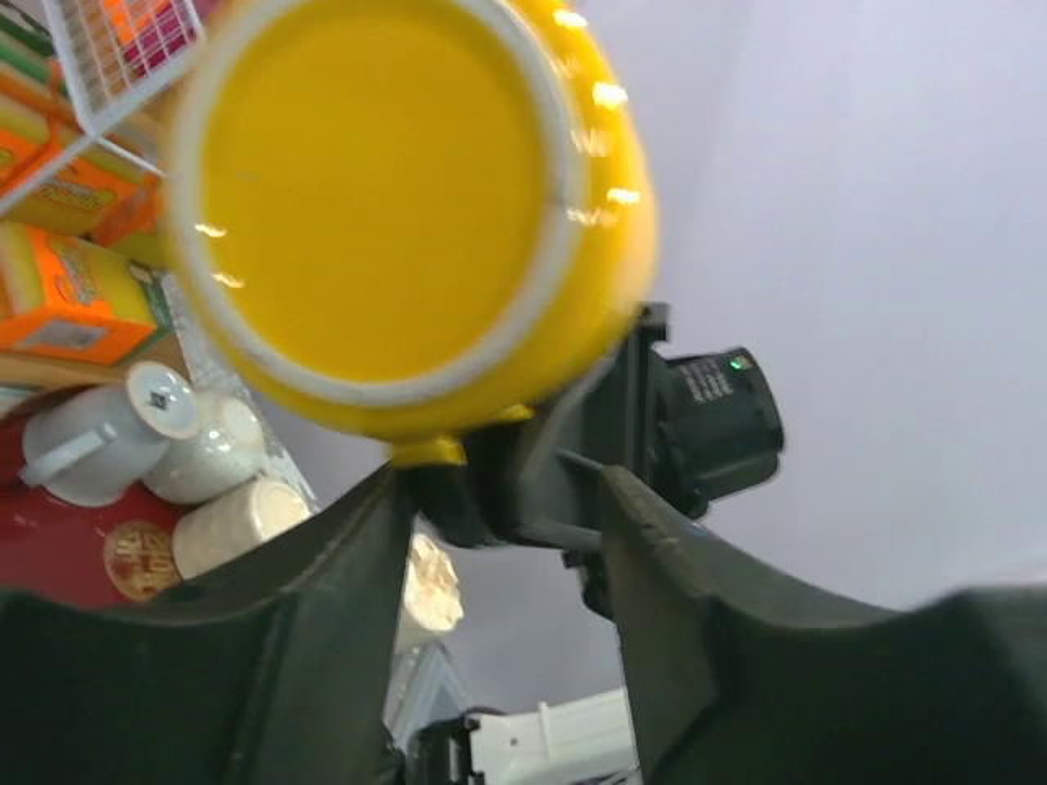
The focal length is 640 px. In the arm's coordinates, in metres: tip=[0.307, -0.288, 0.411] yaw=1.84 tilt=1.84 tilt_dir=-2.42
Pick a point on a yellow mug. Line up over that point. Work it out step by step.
Yellow mug: pixel (409, 203)
Where the gripper would land: (504, 475)
Offset right in the picture ≈ -0.061 m
Offset up in the picture ≈ -0.025 m (as if seen from straight overhead; perspective puts the point's pixel above the landing spot)
Picture right, in the arm's axes = (cos(yaw), sin(yaw)) = (cos(1.84), sin(1.84)) = (-0.266, 0.964)
Picture up, in the arm's axes = (-sin(yaw), cos(yaw)) = (-0.964, -0.266)
Move = offset right × picture right + offset up × picture up = -0.061 × (-0.266, 0.964) + (-0.025) × (-0.964, -0.266) = (0.040, -0.052) m
Goal = tip + move = (0.307, -0.288) + (0.040, -0.052) = (0.347, -0.340) m
Length of the move = √(0.040² + (-0.052)²) = 0.066 m
Lined up before the move (within 0.02 m)? 0.066 ≥ 0.02, so no
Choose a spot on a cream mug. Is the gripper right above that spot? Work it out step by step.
Cream mug: pixel (95, 442)
Where the gripper would land: (504, 475)
Offset right in the picture ≈ -0.059 m
Offset up in the picture ≈ 0.274 m
Picture right, in the arm's axes = (cos(yaw), sin(yaw)) = (cos(1.84), sin(1.84)) = (-0.266, 0.964)
Picture up, in the arm's axes = (-sin(yaw), cos(yaw)) = (-0.964, -0.266)
Move = offset right × picture right + offset up × picture up = -0.059 × (-0.266, 0.964) + 0.274 × (-0.964, -0.266) = (-0.248, -0.130) m
Goal = tip + move = (0.307, -0.288) + (-0.248, -0.130) = (0.059, -0.418) m
Length of the move = √((-0.248)² + (-0.130)²) = 0.280 m
Lined up (within 0.02 m)? 0.280 ≥ 0.02, so no
